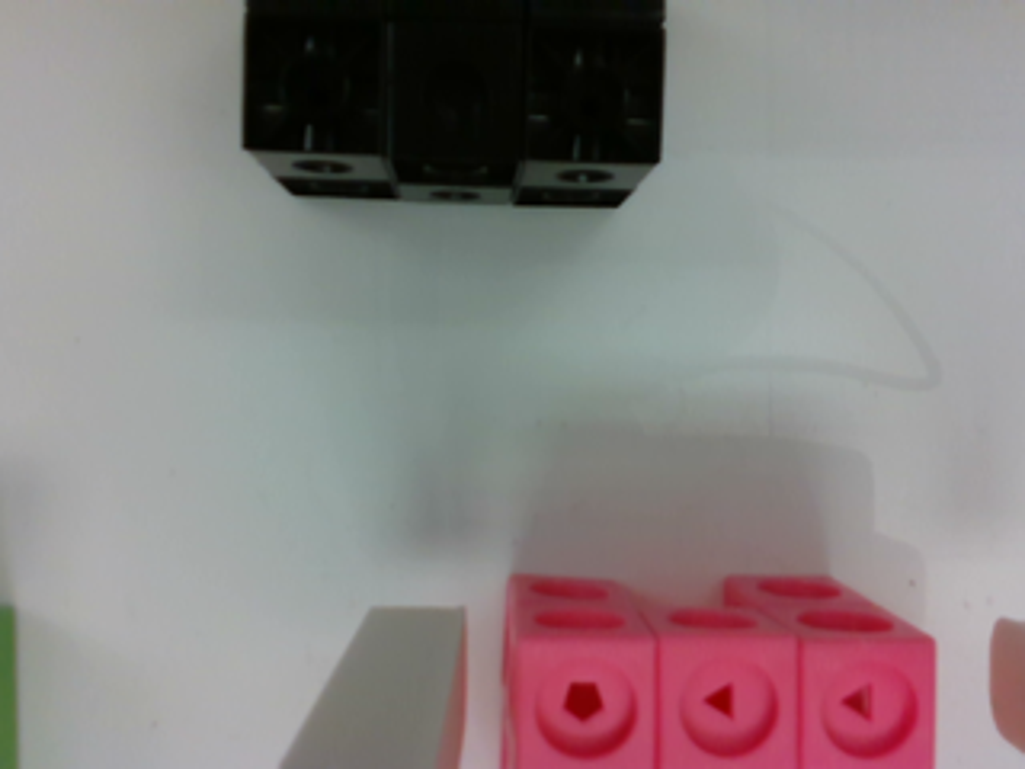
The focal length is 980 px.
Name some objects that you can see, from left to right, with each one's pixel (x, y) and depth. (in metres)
green plastic block: [8, 620], 0.168 m
black linking cube block: [421, 100], 0.136 m
pink linking cube block: [581, 661], 0.136 m
pink linking cube block: [728, 677], 0.138 m
pink linking cube block: [763, 594], 0.164 m
pink linking cube block: [866, 677], 0.140 m

